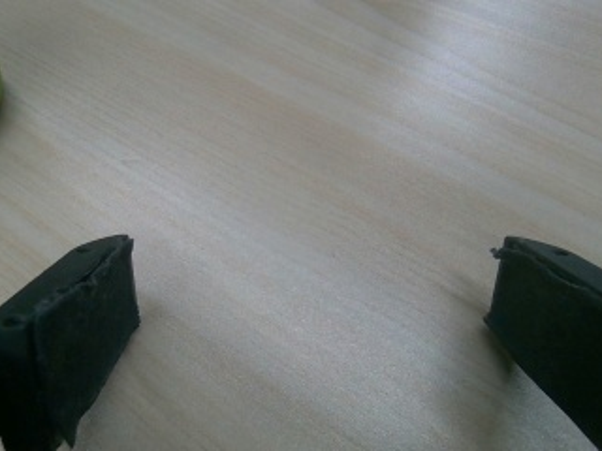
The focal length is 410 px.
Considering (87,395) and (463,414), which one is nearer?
(87,395)

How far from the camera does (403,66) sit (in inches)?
5.71

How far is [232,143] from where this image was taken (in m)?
0.12

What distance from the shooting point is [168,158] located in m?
0.12

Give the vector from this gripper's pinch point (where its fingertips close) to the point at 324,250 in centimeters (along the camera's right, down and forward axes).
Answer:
(0.5, 0.0, -0.2)

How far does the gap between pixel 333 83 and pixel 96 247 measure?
3.79 inches

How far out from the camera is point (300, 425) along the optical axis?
91 mm

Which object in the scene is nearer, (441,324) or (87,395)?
(87,395)

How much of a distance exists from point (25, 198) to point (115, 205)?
0.03 metres

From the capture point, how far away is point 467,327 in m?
0.10

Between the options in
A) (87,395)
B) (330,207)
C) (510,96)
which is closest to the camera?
(87,395)

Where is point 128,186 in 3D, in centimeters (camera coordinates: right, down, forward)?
(-5.0, -1.1, 11.6)

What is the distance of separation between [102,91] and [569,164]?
150 millimetres

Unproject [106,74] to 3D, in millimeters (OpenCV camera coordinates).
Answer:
(-67, -52, 136)

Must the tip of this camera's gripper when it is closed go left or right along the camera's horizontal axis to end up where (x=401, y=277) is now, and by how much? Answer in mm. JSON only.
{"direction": "right", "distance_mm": 25}

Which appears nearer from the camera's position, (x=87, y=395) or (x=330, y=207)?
(x=87, y=395)

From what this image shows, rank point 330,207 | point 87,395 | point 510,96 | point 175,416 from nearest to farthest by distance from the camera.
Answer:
point 87,395, point 175,416, point 330,207, point 510,96

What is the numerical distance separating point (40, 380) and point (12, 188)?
0.08 metres

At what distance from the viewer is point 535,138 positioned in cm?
13.3

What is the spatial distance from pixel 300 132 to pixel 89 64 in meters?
0.08

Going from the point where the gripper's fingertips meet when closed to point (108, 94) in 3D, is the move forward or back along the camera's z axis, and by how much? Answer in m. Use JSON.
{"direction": "forward", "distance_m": 0.019}

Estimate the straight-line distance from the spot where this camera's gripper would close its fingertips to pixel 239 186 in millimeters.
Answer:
27

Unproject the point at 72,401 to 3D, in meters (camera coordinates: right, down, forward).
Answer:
(-0.036, 0.028, 0.062)

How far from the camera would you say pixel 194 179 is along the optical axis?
118 mm

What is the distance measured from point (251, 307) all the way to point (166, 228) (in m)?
0.03

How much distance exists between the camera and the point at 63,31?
14.5 centimetres

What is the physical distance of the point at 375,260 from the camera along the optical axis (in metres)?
0.11
